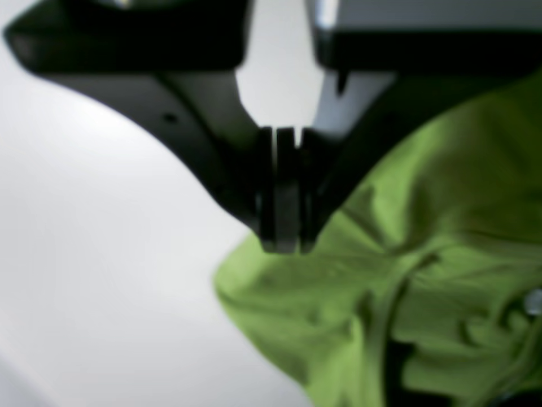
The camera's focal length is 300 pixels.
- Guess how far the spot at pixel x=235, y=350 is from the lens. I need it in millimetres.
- approximately 272 mm
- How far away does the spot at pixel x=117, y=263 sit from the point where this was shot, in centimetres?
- approximately 28.8 cm
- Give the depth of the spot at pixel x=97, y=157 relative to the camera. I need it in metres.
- approximately 0.270 m
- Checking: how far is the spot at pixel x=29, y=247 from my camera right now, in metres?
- approximately 0.313 m
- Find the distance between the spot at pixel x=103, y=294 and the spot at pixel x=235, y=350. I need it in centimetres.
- approximately 14.0 cm
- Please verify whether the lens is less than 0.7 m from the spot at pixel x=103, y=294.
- yes
